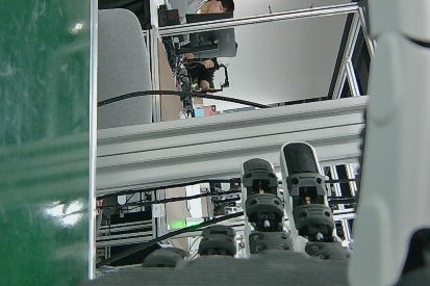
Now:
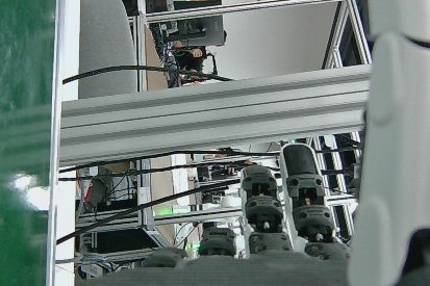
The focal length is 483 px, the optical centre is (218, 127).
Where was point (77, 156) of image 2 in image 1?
[106, 185]
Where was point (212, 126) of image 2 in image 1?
[238, 155]
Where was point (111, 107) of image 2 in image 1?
[137, 136]
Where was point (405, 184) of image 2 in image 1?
on the gripper
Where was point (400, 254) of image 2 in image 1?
on the gripper
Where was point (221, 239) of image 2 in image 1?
on the gripper
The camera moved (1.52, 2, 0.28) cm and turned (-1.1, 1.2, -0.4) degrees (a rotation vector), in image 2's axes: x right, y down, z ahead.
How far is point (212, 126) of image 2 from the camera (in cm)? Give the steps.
Same point in image 1: (238, 155)
Lens distortion: small
With the camera's turn undone = (238, 155) rotated by (1.1, -1.2, 0.4) degrees = (228, 146)
Parallax in y = 146 - 126 = 20 px
Pixels from centre = 146 - 127 = 19 px
Depth = (focal length * move down - pixels from centre * move ahead) / parallax = (483 * 2 - 19 * 0.28) / 20 = (966 - 5.32) / 20 = 960.68 / 20 = 48.0 cm
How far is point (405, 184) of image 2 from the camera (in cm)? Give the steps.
Same point in image 1: it moves with the camera, so can't triangulate
Estimated depth ~ 6.5 cm
